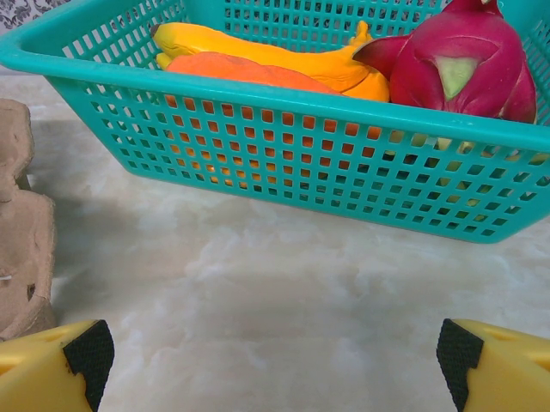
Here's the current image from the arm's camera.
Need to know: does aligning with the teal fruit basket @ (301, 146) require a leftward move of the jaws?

No

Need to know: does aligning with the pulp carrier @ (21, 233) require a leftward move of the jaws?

Yes

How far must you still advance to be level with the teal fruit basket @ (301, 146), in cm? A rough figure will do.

11 centimeters

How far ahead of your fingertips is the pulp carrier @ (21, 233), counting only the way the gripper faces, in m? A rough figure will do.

0.10 meters

